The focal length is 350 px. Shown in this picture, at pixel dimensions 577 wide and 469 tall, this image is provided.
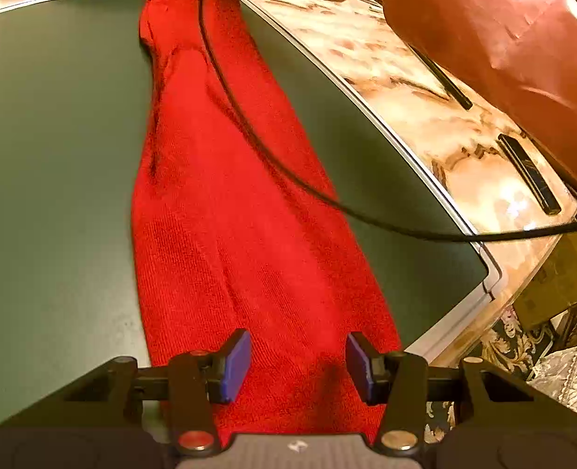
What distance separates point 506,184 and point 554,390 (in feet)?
1.864

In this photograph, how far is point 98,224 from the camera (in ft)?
0.564

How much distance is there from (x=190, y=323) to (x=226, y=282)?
3.1cm

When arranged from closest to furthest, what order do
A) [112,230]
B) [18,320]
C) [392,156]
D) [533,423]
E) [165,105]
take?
[533,423], [18,320], [112,230], [165,105], [392,156]

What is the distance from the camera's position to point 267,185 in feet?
0.744

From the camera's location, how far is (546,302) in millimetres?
891

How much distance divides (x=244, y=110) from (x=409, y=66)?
415mm

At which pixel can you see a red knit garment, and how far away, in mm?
(229, 210), 204 mm

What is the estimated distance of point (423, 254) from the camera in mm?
252

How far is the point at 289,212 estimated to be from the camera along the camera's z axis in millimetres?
220

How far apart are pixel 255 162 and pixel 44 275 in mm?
154

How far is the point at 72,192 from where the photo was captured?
0.176 m

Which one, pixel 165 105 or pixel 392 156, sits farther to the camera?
pixel 392 156

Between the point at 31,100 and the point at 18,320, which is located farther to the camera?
the point at 31,100

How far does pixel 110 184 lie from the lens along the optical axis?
0.619ft

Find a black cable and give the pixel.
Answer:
(247, 131)

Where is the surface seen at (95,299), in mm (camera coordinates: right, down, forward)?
(-96, 31, 150)

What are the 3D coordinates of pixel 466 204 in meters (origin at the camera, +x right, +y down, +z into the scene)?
(0.195, -0.035, 0.342)

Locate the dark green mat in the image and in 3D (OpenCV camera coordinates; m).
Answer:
(29, 155), at (-0.172, -0.054, 0.177)

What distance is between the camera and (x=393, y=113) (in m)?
0.391
